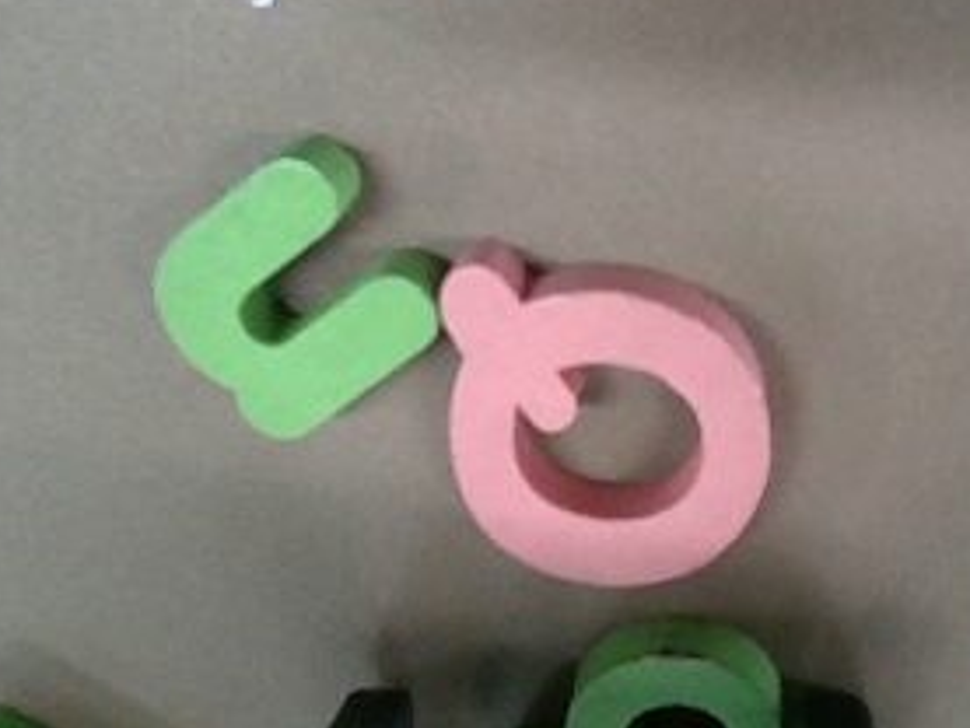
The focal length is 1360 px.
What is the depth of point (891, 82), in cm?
12.7
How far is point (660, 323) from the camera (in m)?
0.130
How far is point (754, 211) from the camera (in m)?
0.133
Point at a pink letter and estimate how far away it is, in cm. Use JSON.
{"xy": [527, 337], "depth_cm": 13.1}
